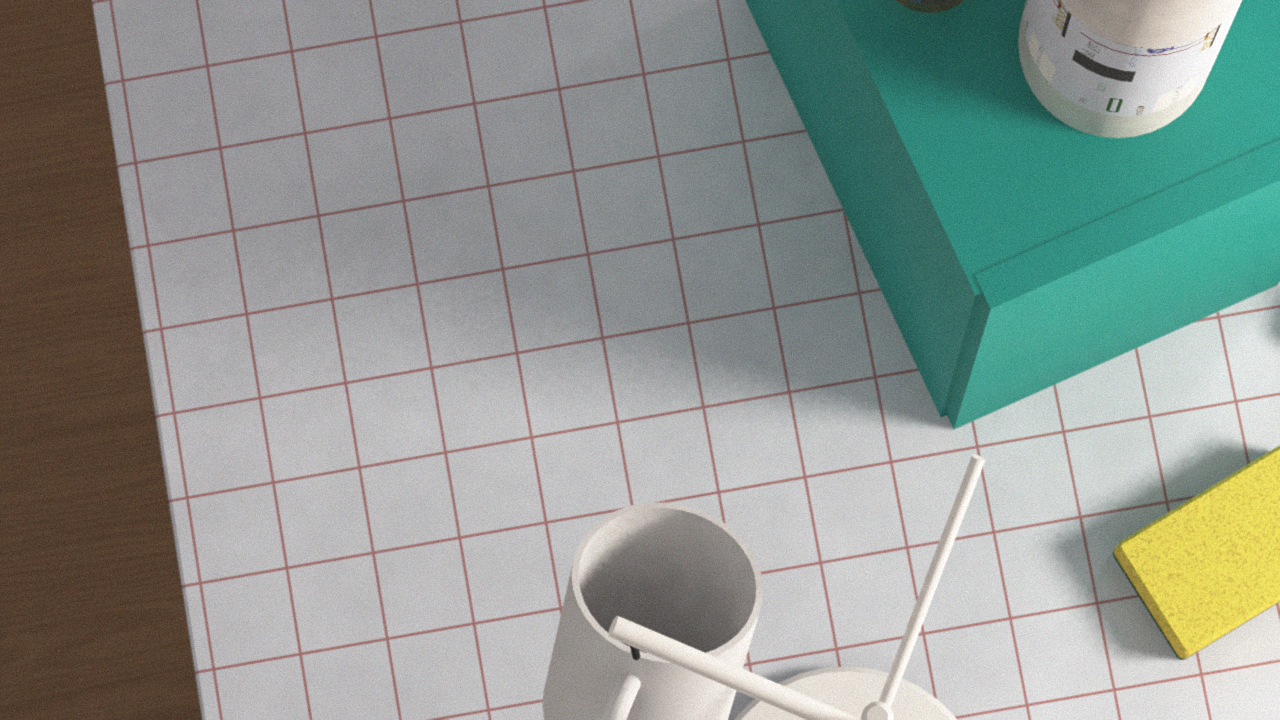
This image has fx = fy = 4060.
pixel (x=641, y=688) camera depth: 1.77 m
pixel (x=8, y=519) depth from viewpoint: 3.07 m
pixel (x=251, y=216) distance from viewpoint: 2.16 m
pixel (x=910, y=709) camera distance: 2.09 m
pixel (x=641, y=120) to pixel (x=1145, y=473) straight line: 0.33 m
